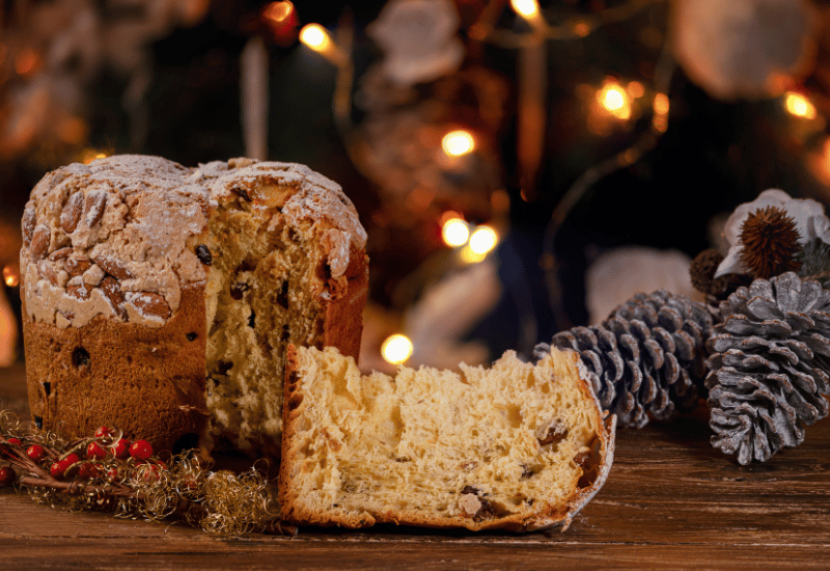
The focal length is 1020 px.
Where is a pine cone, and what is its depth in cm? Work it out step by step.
Pixel: (645, 355)
Opposite edges: (589, 376), (710, 326)
Size in the image = √((710 − 589)² + (376 − 326)²) = 131 px
Physical size ≈ 6.9 cm
Depth = focal length × physical size / size in the image = 1020 × 6.9 / 131 = 53.7 cm
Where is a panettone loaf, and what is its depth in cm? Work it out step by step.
Pixel: (183, 296)
Opposite edges: (24, 336), (363, 249)
Size in the image = √((363 − 24)² + (336 − 249)²) = 350 px
Physical size ≈ 16.6 cm
Depth = focal length × physical size / size in the image = 1020 × 16.6 / 350 = 48.4 cm
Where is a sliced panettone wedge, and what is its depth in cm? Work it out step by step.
Pixel: (441, 442)
Opposite edges: (282, 442), (612, 445)
Size in the image = √((612 − 282)² + (445 − 442)²) = 330 px
Physical size ≈ 14.3 cm
Depth = focal length × physical size / size in the image = 1020 × 14.3 / 330 = 44.2 cm
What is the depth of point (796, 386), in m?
0.50
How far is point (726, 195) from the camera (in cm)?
71.2
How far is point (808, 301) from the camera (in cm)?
50.3
